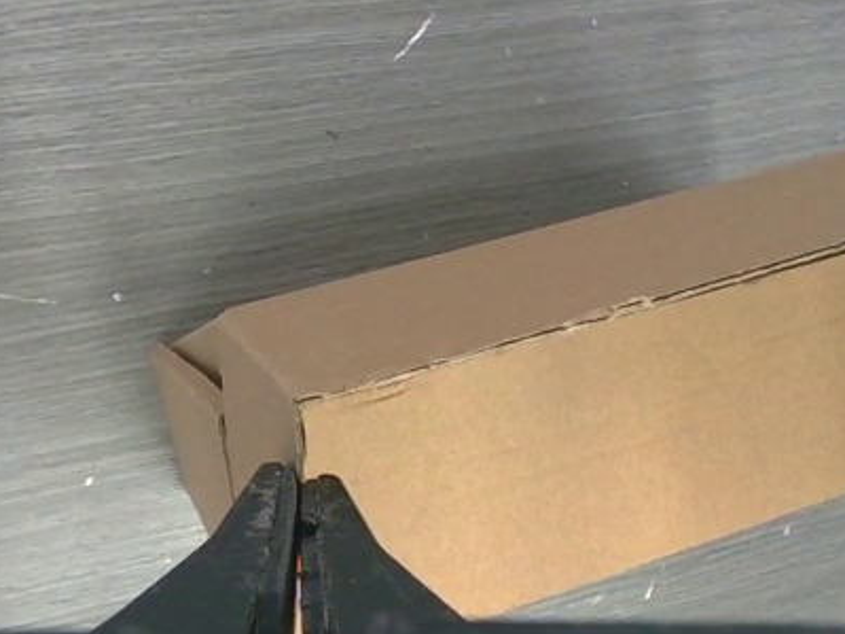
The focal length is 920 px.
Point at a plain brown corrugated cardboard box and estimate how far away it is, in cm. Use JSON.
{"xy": [598, 389], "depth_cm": 20.7}
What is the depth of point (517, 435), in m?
0.20
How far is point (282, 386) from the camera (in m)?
0.19
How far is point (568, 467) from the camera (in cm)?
20.8
